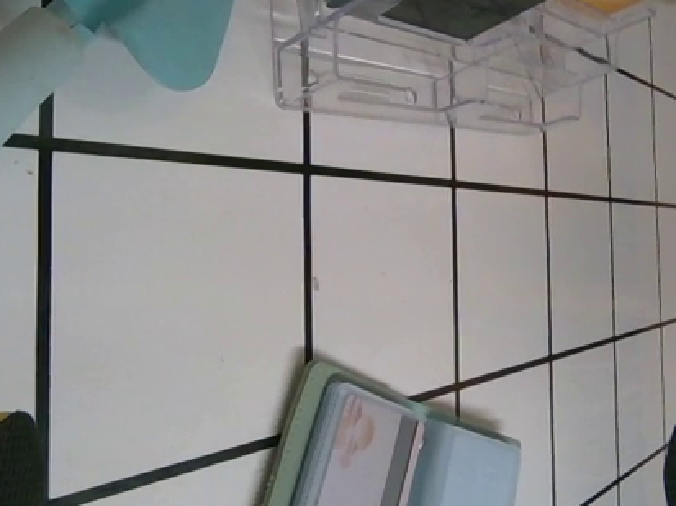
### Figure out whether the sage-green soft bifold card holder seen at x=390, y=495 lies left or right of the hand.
From what I can see, right.

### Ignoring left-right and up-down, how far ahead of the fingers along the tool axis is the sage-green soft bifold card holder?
Close to 11.5cm.

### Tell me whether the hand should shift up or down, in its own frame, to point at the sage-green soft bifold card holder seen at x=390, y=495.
You'd move down.

